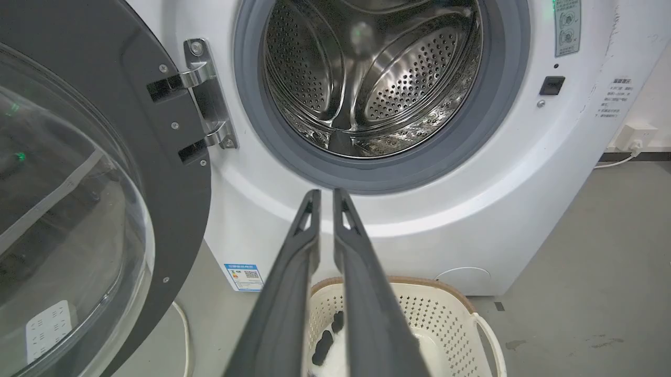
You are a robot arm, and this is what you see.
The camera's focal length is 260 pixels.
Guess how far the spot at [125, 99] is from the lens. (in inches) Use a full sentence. Looking through the camera, the spot at [125, 99] is about 10 inches away.
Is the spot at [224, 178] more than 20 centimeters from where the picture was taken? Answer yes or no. Yes.
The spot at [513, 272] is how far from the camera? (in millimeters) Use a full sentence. The spot at [513, 272] lies at roughly 514 millimeters from the camera.
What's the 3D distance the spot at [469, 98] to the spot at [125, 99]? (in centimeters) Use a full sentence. The 3D distance between the spot at [469, 98] and the spot at [125, 99] comes to 41 centimeters.
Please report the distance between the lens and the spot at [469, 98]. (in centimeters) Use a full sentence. The range from the camera to the spot at [469, 98] is 36 centimeters.
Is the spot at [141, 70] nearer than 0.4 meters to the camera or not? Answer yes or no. Yes.
